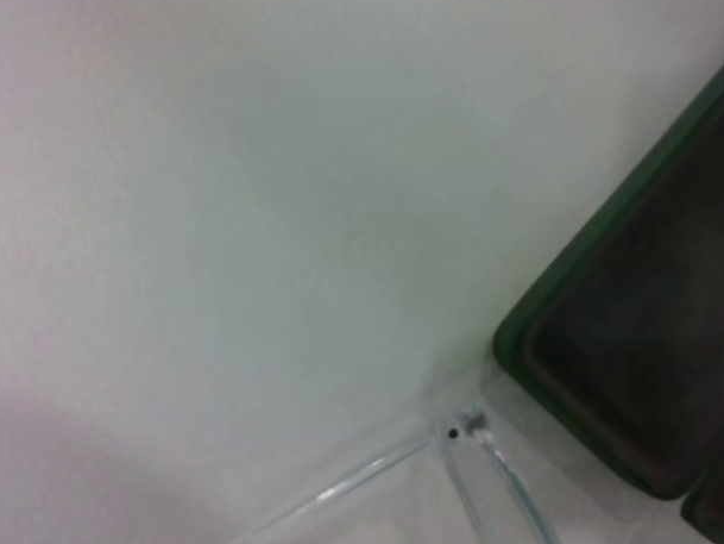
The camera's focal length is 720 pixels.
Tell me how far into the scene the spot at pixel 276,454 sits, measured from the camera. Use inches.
7.0
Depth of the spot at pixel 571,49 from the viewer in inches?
7.6
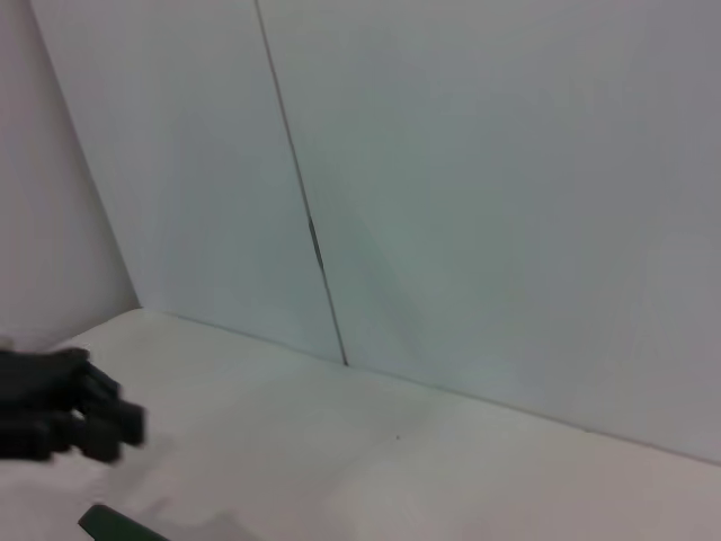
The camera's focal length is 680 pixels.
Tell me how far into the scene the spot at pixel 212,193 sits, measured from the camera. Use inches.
27.9
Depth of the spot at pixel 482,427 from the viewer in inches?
21.3
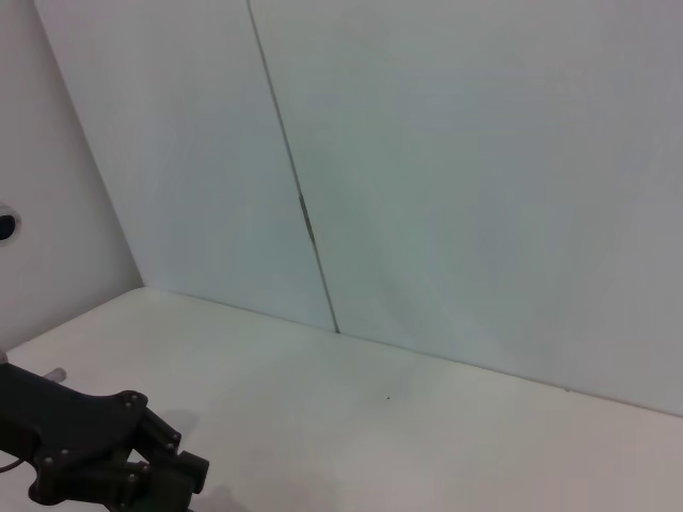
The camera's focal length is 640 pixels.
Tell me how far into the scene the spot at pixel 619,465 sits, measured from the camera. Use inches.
16.6
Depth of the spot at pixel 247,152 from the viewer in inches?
25.2
